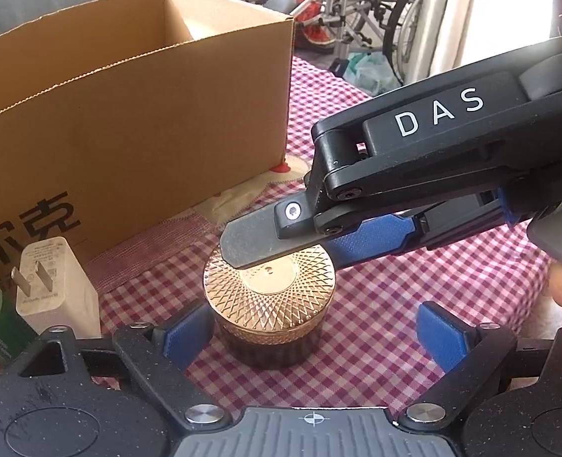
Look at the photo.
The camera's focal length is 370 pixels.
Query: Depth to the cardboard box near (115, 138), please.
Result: The cardboard box near (115, 138) sits about 17.0cm away.
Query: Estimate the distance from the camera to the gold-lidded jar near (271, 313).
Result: It's roughly 13.9cm from the lens.
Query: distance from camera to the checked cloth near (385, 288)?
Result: I'd estimate 19.8cm.
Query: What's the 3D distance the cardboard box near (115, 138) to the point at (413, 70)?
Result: About 114.8cm, straight-line.
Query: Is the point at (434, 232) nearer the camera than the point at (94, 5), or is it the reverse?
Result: The point at (434, 232).
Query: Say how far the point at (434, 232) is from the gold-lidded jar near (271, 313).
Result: Somewhere around 7.8cm.
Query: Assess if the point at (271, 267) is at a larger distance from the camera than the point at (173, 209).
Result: No
